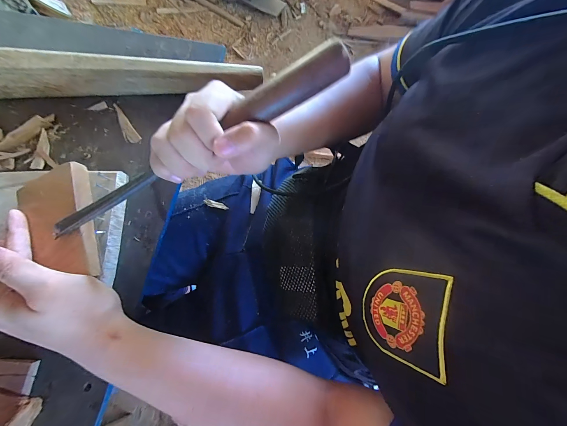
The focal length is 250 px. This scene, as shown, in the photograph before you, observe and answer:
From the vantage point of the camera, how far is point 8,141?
12.05 inches

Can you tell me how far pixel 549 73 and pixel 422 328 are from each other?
17.4 cm

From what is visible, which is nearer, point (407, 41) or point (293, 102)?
point (293, 102)

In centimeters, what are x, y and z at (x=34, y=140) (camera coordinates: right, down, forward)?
(-31.5, -9.2, 31.6)

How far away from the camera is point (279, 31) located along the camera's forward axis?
1317 millimetres

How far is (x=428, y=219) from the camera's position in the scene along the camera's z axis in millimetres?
184

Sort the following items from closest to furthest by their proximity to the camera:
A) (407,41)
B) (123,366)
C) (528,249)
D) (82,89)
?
(528,249)
(123,366)
(407,41)
(82,89)

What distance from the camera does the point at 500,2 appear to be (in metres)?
0.18

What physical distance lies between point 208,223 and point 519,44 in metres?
0.41

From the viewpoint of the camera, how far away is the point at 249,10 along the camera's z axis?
131.0 centimetres

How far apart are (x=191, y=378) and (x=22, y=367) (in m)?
0.17

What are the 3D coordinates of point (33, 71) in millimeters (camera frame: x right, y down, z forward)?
(-296, -167, 296)

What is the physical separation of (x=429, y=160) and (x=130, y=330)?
295 mm

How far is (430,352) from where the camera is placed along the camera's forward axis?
16.3cm

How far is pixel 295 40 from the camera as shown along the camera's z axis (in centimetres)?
131.9

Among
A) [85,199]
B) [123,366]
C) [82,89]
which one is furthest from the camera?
[82,89]

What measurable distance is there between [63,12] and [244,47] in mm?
836

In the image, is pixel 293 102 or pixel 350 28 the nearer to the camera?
pixel 293 102

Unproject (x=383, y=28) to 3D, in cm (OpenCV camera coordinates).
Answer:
(51.6, -95.5, 129.5)

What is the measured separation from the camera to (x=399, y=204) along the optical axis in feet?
0.69

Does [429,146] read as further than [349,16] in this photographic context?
No

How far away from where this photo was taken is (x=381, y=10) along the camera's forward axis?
1.32 meters

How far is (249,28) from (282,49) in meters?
0.21
